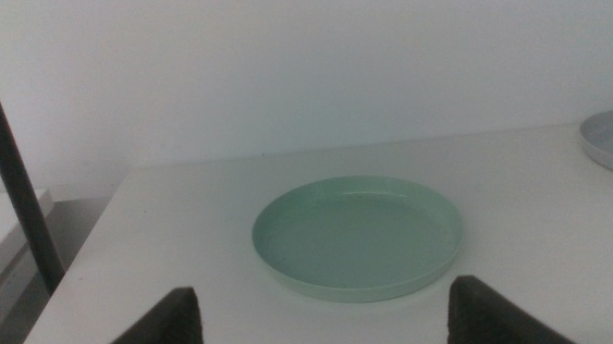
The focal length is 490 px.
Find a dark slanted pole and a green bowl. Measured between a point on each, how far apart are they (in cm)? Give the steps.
Dark slanted pole: at (5, 180), depth: about 40.7 cm
Green bowl: at (358, 234), depth: about 46.5 cm
Gap across the image: about 30.0 cm
Depth gap = 46.5 - 40.7 = 5.8 cm
Distance = sqrt(gap across the image^2 + depth gap^2) = sqrt(30.0^2 + 5.8^2) = 30.6 cm
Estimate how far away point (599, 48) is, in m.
0.618
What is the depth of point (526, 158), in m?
0.590
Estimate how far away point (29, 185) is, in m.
0.425
